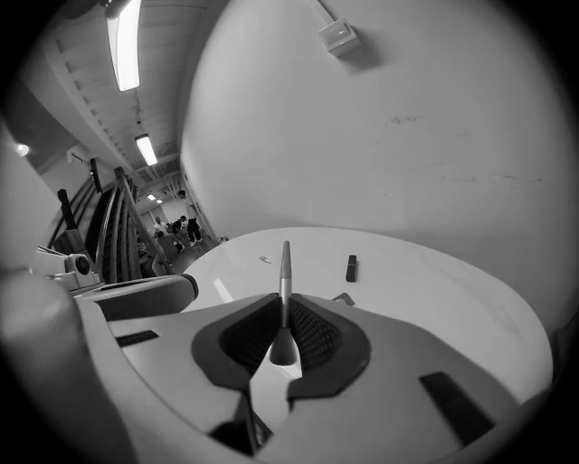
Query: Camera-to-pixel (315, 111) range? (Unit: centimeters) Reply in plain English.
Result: That's 35.4 cm.
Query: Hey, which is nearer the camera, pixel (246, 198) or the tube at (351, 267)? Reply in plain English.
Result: It's the tube at (351, 267).
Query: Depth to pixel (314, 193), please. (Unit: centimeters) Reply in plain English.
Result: 52.8 cm or so.
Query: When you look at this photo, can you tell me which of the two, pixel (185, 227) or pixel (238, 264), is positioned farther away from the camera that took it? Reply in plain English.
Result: Pixel (185, 227), I'd say.
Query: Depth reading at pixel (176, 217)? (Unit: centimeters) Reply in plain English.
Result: The camera is 367.0 cm from pixel (176, 217).
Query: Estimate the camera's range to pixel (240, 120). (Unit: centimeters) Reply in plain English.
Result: It's roughly 59.8 cm from the lens.
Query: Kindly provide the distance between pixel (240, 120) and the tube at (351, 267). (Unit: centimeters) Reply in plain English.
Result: Straight line: 84.1 cm.
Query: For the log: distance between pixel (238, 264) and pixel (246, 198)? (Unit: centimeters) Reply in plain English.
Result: I'd say 57.2 cm.
